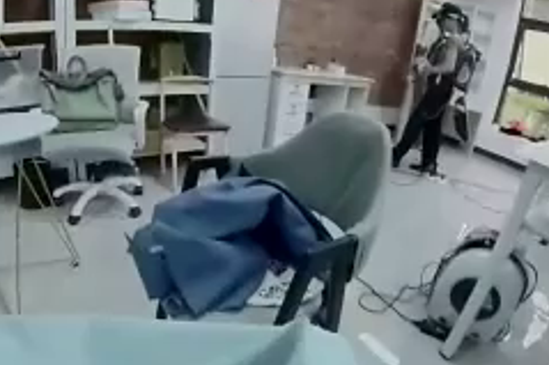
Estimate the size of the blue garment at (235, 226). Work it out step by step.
True size ≈ 35.1 cm
Edges: (150, 297), (283, 188)
Apparent size = √((283 - 150)² + (297 - 188)²) = 172 px
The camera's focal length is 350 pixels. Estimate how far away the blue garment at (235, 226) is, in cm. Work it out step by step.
Distance = focal length × true size / apparent size = 350 × 35.1 / 172 = 71.4 cm
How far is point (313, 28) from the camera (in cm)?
349.5
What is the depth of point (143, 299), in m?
1.379
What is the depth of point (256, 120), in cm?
290.4
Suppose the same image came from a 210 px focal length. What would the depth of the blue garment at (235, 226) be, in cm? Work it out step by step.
Distance = focal length × true size / apparent size = 210 × 35.1 / 172 = 42.9 cm
